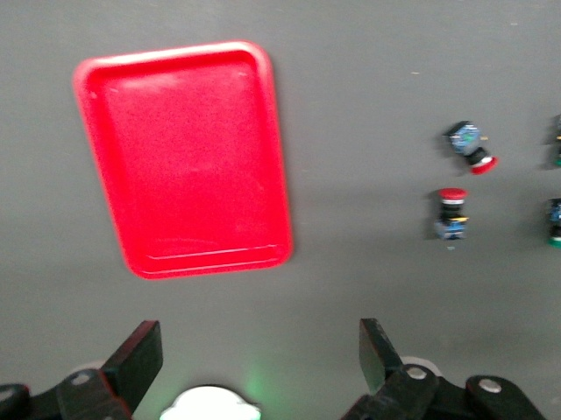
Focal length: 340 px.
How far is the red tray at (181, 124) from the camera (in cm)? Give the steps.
Real size ~ 33.2 cm
Edges: (169, 50), (196, 273)
Size in the image = sqrt((196 - 169)**2 + (273 - 50)**2) = 225 px
Distance from the camera = focal length * real size / size in the image = 340 * 33.2 / 225 = 50.2 cm
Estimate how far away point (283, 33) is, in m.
0.463
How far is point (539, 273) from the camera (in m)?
0.585
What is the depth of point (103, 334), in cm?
61.6
